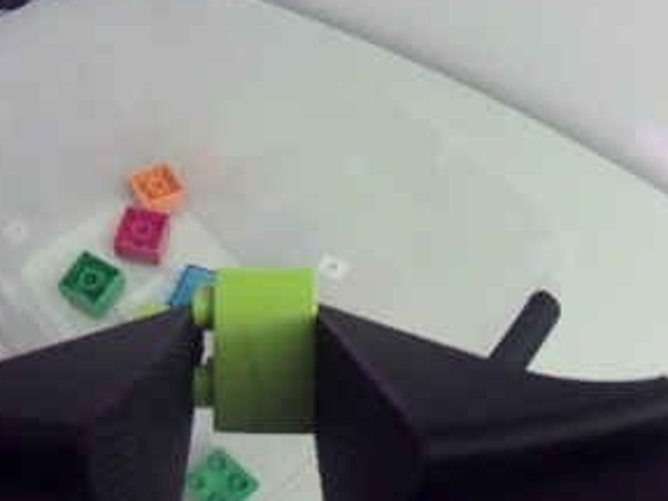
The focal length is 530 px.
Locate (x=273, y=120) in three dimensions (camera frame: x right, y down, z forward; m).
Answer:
(-0.031, -0.068, 0.269)

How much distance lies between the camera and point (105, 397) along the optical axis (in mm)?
51

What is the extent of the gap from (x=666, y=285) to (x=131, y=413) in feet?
1.616

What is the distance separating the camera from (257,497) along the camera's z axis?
0.282m

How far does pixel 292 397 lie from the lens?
0.092 m

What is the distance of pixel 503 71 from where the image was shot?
50.0 cm

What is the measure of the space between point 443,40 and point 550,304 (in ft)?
1.350

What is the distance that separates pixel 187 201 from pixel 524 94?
358 millimetres

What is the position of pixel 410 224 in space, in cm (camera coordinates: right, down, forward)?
(3.6, -1.2, 24.8)

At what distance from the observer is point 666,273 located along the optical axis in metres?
0.428

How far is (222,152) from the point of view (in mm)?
313

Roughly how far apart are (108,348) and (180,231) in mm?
310

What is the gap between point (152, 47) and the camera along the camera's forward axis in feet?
0.967

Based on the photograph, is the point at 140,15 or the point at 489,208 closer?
the point at 489,208

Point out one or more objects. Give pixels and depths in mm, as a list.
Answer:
- container [3, 50]: 223 mm
- lime green brick [264, 346]: 91 mm

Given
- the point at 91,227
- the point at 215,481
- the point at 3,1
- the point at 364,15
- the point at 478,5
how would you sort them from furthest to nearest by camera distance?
the point at 364,15 → the point at 478,5 → the point at 91,227 → the point at 215,481 → the point at 3,1

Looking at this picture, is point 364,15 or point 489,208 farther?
point 364,15

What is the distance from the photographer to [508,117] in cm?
50.2
